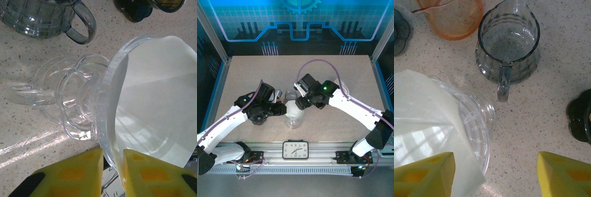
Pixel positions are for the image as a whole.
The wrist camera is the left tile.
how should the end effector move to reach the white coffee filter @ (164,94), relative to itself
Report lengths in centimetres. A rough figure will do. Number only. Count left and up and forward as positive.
[-5, 1, 6]
